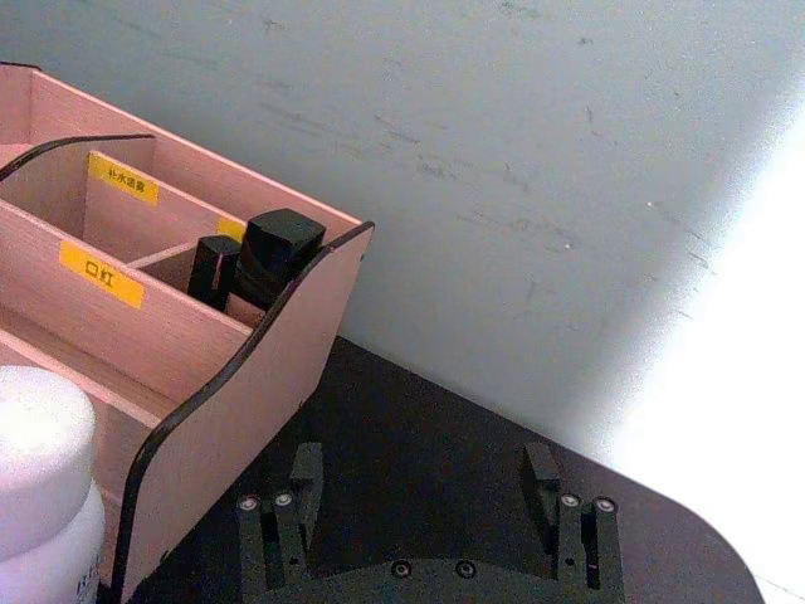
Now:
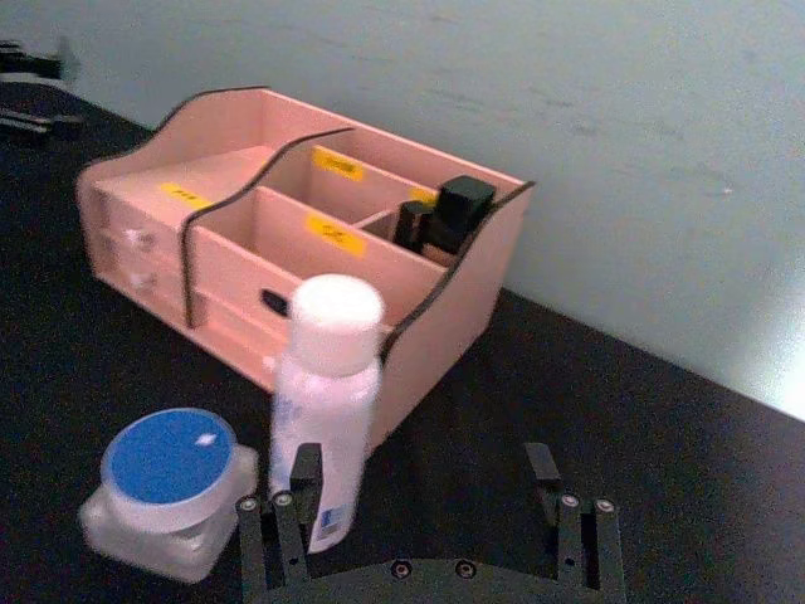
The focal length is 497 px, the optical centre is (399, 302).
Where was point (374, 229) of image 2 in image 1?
[163, 270]
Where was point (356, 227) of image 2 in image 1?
[134, 266]
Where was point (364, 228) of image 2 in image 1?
[145, 268]
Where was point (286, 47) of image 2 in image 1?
[77, 24]
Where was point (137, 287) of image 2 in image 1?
out of view
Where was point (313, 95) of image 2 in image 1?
[114, 90]
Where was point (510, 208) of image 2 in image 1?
[343, 251]
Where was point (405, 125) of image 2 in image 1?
[230, 141]
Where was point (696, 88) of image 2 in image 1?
[540, 140]
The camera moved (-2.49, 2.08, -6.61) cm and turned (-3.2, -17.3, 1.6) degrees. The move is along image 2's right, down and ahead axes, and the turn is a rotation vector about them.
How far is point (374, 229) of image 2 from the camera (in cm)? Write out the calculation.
In image 1: (163, 270)
Lens distortion: small
Without the rotation = (163, 270) rotated by (3.2, 17.3, -1.6) degrees = (327, 250)
Disparity in x = 327 - 374 = -47 px
Pixels from centre = 327 - 399 = -72 px
Depth = (focal length × move right - pixels from centre × move ahead) / disparity = (497 × (-2.49) - (-72) × (-6.61)) / (-47) = (-1237.53 - 475.92) / (-47) = -1713.45 / (-47) = 36.5 cm
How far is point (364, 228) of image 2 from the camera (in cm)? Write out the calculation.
In image 1: (145, 268)
Lens distortion: small
Without the rotation = (145, 268) rotated by (3.2, 17.3, -1.6) degrees = (312, 249)
Disparity in x = 312 - 364 = -52 px
Pixels from centre = 312 - 399 = -87 px
Depth = (focal length × move right - pixels from centre × move ahead) / disparity = (497 × (-2.49) - (-87) × (-6.61)) / (-52) = (-1237.53 - 575.07) / (-52) = -1812.6 / (-52) = 34.9 cm
